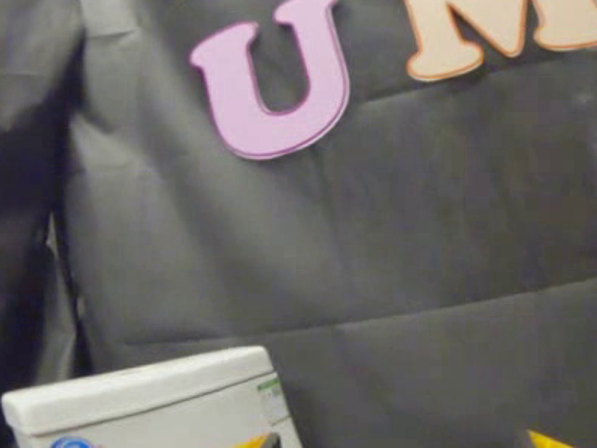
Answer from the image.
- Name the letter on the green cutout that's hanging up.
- No cutout is green; the U is purple and the M is peach.
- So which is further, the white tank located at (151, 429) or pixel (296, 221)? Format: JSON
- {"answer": "pixel (296, 221)"}
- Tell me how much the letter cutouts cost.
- The photo doesn't show what the letter cutouts cost.
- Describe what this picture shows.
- A purple letter U and part of a peach letter M hang on a creased dark sheet, with a white, lidded tank-like object at the lower left and yellow-orange tips at the bottom edge.
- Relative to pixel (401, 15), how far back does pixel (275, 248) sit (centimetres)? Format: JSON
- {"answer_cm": 10.4}
